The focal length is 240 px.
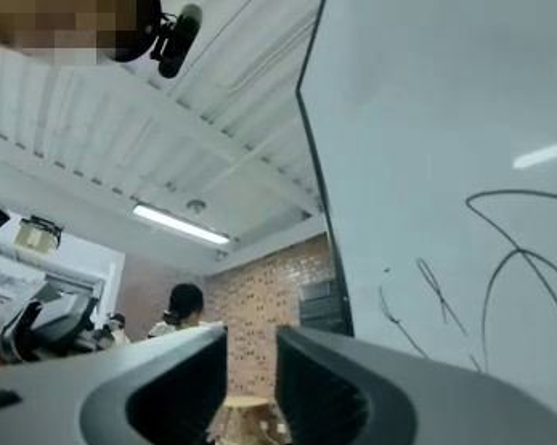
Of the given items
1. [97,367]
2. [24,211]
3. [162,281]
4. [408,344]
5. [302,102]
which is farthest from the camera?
[162,281]

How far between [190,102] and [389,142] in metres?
1.883

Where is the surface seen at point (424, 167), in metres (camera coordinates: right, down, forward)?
(0.110, -0.039, 0.168)

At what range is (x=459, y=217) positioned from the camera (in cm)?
13.8

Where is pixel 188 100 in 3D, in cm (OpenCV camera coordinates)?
(-68.9, -94.9, 166.7)

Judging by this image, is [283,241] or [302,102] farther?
[283,241]

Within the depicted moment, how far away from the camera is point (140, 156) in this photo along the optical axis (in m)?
2.087

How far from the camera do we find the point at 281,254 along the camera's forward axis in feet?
10.140

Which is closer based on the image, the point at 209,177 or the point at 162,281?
the point at 209,177

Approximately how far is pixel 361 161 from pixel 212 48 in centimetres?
162.6

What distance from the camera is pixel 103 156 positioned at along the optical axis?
2.019 metres

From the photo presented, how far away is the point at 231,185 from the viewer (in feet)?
8.557

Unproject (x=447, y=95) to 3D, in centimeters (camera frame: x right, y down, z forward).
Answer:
(11.9, -8.4, 14.0)

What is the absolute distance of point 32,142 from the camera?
168.3 centimetres

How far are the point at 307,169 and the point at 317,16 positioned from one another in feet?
7.116

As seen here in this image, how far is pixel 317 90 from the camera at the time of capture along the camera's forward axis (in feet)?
1.256

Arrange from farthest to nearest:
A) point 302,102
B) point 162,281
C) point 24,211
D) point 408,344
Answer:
point 162,281 > point 24,211 > point 302,102 > point 408,344

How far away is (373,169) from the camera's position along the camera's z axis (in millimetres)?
234

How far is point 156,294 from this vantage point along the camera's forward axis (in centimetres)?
481.1

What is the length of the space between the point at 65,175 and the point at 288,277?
2.845m

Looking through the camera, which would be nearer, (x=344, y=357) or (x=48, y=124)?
(x=344, y=357)

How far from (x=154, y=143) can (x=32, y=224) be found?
1441 millimetres

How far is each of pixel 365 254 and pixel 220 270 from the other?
367.6 cm
